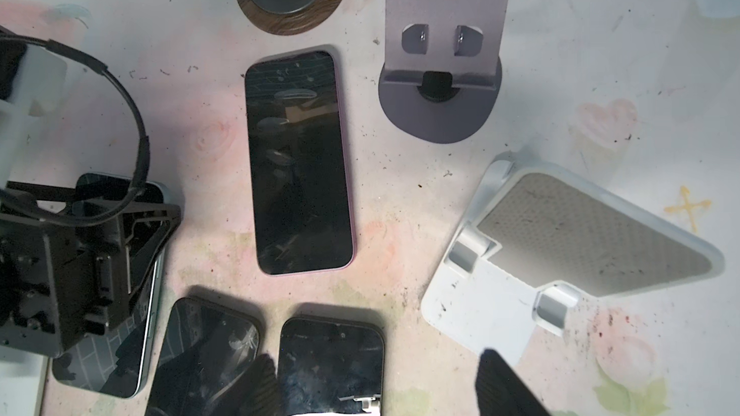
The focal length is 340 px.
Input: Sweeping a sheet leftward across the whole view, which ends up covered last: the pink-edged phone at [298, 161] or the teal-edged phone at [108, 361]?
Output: The teal-edged phone.
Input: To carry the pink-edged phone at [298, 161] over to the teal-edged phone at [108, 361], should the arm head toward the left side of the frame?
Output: Yes.
